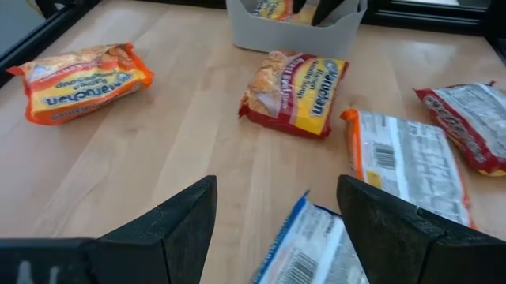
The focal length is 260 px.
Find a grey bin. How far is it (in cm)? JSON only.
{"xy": [264, 35], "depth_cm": 36.1}
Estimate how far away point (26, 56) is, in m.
0.363
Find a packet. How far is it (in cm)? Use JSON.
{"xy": [74, 81], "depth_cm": 29.7}
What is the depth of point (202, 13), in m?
0.466
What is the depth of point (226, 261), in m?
0.216
